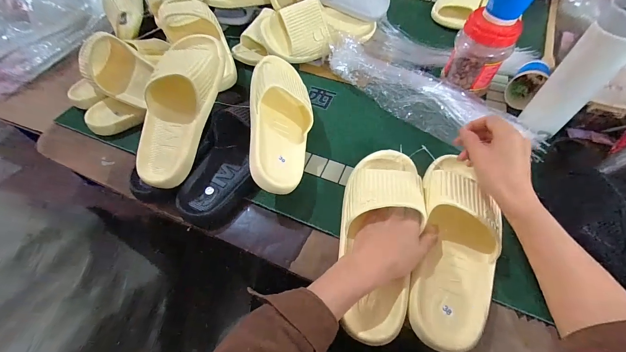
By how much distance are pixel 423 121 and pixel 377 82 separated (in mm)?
125

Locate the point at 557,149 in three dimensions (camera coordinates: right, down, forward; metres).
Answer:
(0.427, -0.047, 0.481)

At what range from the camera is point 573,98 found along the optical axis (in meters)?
0.42

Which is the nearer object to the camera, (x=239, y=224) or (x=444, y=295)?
(x=444, y=295)

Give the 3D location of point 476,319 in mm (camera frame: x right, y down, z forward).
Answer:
(187, 164, 315)

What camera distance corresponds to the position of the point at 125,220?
1.707 ft

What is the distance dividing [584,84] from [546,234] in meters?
0.28

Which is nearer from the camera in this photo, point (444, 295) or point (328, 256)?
point (444, 295)

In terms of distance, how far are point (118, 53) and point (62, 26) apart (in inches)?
9.57

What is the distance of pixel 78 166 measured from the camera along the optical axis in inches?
18.95

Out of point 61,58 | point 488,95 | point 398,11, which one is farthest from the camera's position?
point 398,11

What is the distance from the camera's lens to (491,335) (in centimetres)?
33.0

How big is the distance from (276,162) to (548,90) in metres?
0.45

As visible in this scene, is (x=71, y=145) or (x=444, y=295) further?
(x=71, y=145)

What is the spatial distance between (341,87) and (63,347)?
23.99 inches

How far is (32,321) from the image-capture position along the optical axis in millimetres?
376

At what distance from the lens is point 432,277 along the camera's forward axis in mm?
351

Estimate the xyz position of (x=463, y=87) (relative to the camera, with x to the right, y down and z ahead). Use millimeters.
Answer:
(293, -171, 536)

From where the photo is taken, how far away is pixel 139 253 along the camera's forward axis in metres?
0.53

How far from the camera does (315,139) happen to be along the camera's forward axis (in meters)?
0.50

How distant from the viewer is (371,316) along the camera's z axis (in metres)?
0.32

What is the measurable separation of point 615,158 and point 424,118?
0.911 feet

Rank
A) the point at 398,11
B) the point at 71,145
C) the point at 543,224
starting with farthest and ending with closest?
the point at 398,11, the point at 71,145, the point at 543,224
